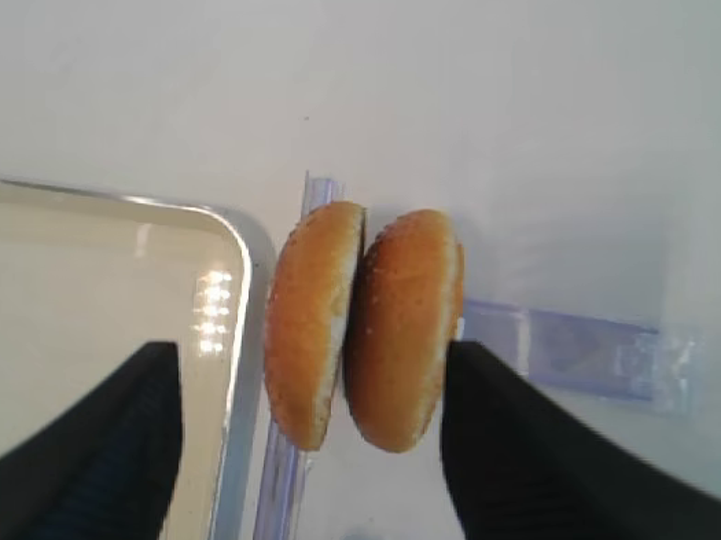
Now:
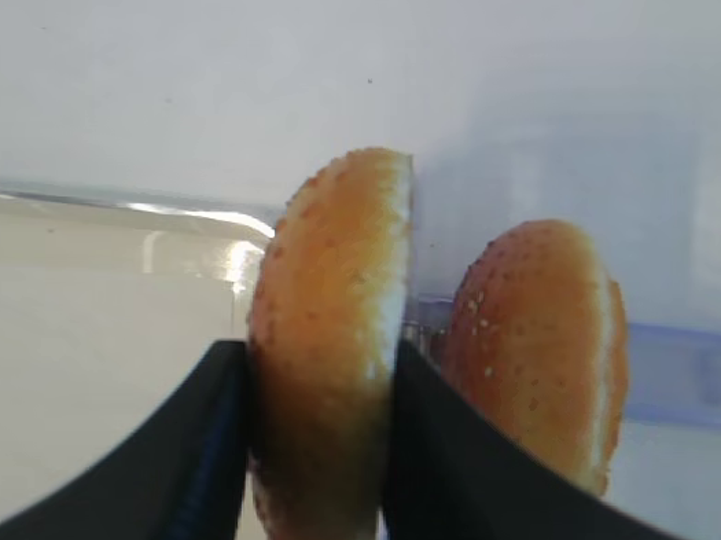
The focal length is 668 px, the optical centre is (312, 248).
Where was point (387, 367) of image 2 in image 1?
on the gripper
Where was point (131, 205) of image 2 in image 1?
[114, 195]
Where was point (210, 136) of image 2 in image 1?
[180, 147]
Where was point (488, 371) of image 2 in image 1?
[375, 299]
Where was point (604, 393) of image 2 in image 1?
[447, 310]
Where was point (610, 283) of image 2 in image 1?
[456, 243]
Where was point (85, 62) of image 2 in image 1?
[84, 84]
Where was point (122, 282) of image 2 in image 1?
[99, 260]
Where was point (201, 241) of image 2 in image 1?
[167, 229]
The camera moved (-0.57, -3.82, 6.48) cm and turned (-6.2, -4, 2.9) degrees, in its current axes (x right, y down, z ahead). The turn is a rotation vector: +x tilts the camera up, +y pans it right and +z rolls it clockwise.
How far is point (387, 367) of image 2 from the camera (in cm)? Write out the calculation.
In image 1: it moves with the camera, so can't triangulate
Depth by eye ~ 10.4 cm
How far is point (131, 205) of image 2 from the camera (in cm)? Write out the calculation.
In image 1: (114, 195)
Lens distortion: small
Without the rotation = (114, 195) rotated by (6.2, 4, -2.9) degrees = (157, 132)
Disparity in y = 132 - 205 = -73 px
Pixels from centre = 132 - 248 = -116 px
Depth = (focal length * move down - pixels from centre * move ahead) / disparity = (668 * (-3.82) - (-116) * 6.48) / (-73) = (-2551.76 - (-751.68)) / (-73) = -1800.08 / (-73) = 24.7 cm
